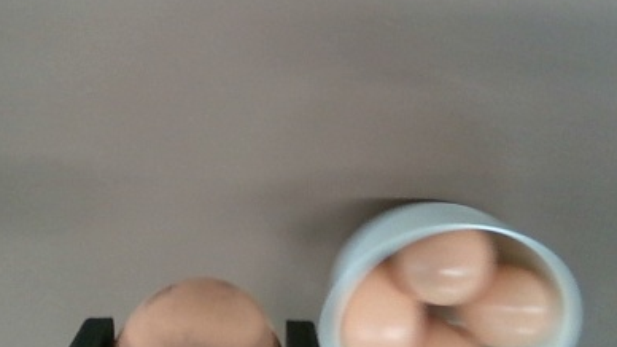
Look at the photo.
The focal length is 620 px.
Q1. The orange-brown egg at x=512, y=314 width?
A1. 43 mm

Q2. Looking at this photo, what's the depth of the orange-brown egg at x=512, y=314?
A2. 291 mm

